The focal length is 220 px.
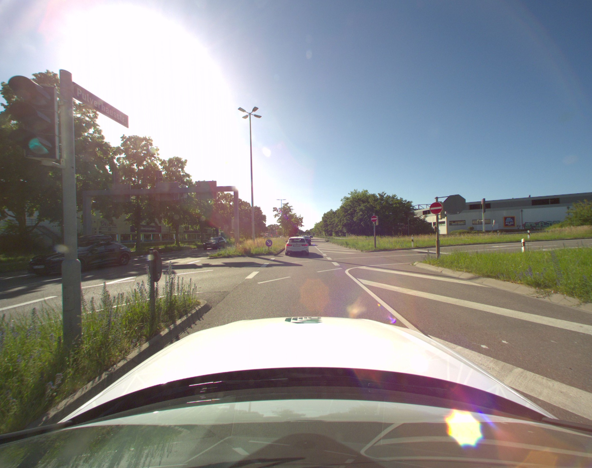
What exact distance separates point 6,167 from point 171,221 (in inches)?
813

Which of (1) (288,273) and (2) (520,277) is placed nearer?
(2) (520,277)

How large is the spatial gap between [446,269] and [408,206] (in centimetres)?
5156

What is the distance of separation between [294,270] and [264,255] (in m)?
8.05

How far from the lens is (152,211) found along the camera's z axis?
30.7 metres

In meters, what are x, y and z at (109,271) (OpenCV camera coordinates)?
(-9.78, 1.98, 11.35)

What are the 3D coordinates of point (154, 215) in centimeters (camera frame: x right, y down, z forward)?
(-2023, -233, 3068)

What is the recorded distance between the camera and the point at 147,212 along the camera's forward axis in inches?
1162

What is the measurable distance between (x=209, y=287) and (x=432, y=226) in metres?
69.7

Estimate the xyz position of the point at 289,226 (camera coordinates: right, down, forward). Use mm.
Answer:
(-3034, -1816, 65815)

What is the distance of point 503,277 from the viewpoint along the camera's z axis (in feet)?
21.3

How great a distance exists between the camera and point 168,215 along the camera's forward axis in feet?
112

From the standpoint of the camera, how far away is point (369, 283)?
6810 millimetres

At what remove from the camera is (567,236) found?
22.5 metres

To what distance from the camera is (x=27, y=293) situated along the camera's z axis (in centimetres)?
684

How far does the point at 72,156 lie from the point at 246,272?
6961 mm

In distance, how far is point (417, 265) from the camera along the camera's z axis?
10589 millimetres

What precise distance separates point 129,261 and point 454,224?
2560 inches

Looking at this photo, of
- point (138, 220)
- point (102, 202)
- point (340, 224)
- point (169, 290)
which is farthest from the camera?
point (340, 224)

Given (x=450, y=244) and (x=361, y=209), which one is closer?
(x=450, y=244)

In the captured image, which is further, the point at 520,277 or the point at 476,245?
the point at 476,245

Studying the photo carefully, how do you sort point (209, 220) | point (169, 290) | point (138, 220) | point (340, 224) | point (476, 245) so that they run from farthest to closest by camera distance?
point (340, 224) > point (209, 220) > point (138, 220) > point (476, 245) > point (169, 290)

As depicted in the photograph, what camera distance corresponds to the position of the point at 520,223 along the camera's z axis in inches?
1950
